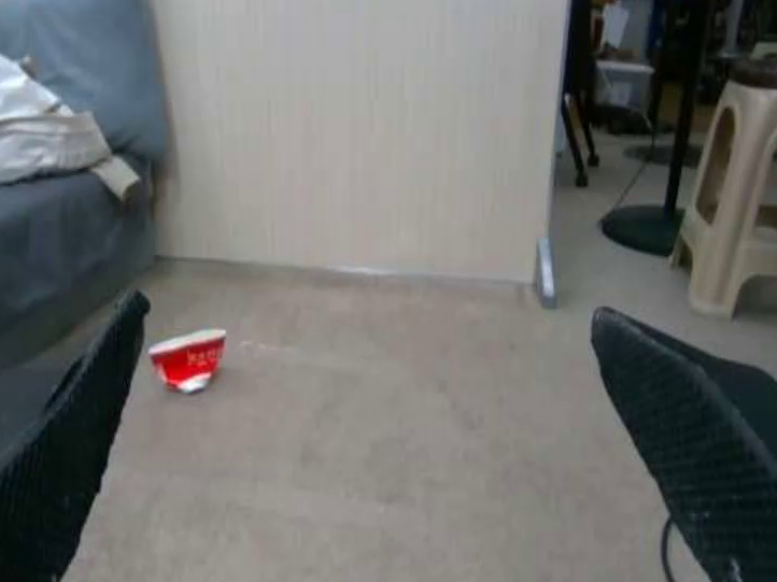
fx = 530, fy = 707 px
* **the cup at (x=187, y=358) max extent:** 13.4 cm
